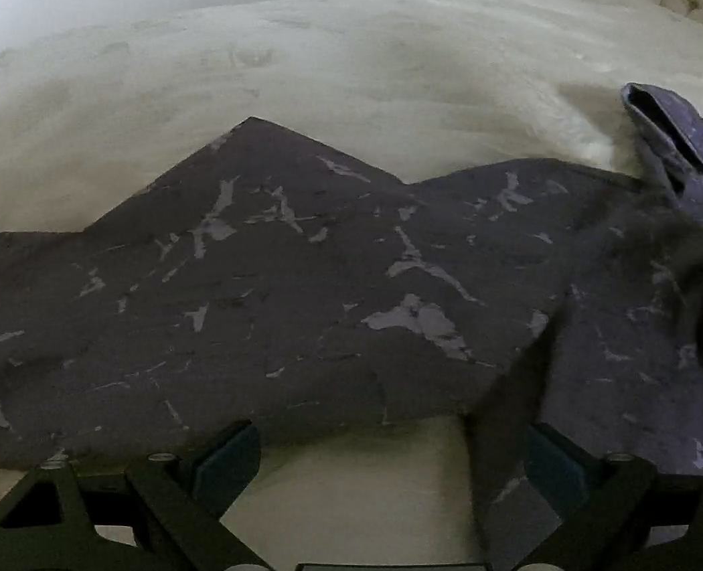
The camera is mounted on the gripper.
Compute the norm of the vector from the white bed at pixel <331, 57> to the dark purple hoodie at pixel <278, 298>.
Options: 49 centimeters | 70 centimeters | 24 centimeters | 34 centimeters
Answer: 34 centimeters
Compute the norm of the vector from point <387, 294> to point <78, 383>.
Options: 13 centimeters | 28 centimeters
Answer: 13 centimeters
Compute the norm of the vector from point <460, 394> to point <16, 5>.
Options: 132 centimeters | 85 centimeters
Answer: 132 centimeters
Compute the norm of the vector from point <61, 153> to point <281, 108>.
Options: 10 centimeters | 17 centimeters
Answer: 17 centimeters
